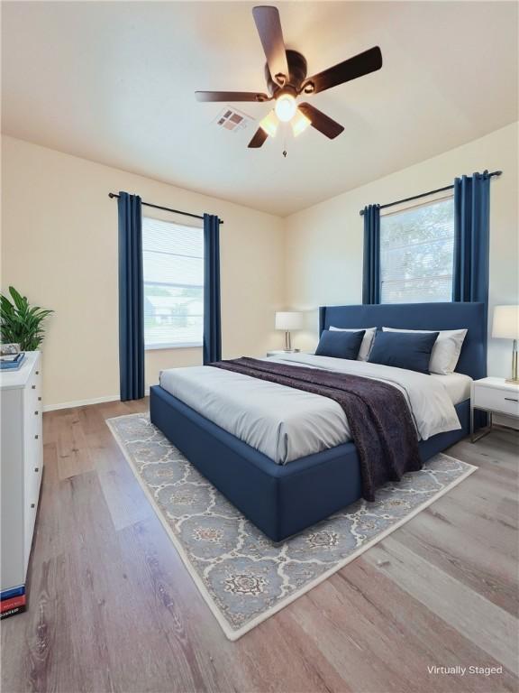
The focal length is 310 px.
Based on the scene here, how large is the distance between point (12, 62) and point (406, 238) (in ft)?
13.4

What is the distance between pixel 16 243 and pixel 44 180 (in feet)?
2.60

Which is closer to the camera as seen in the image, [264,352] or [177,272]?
[177,272]

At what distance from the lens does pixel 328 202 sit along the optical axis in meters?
4.81

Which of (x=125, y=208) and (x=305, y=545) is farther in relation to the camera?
(x=125, y=208)

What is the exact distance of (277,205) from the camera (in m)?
5.08

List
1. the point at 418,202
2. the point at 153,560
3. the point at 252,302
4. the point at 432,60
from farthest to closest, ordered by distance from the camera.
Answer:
the point at 252,302 → the point at 418,202 → the point at 432,60 → the point at 153,560

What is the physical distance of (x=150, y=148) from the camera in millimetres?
3369

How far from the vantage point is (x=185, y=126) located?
295cm

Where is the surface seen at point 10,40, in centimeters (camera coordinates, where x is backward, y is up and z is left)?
(-208, 208, 169)

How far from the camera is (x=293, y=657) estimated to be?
3.37 feet

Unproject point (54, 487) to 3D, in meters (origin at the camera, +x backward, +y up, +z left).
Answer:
(-2.03, -0.94, 1.36)

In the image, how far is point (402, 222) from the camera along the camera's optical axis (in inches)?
153

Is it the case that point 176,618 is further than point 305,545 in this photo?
No

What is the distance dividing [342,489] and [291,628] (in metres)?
0.73

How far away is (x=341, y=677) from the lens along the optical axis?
969 mm

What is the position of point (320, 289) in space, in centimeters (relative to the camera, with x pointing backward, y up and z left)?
(-502, 94, -100)

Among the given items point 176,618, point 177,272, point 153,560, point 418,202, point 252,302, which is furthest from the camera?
point 252,302

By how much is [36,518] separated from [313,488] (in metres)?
1.56

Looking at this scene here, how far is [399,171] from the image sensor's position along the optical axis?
151 inches

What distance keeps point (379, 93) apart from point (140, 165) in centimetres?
277

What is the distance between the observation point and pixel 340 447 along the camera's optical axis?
1.75 metres

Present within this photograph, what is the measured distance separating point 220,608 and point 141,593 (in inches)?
13.5
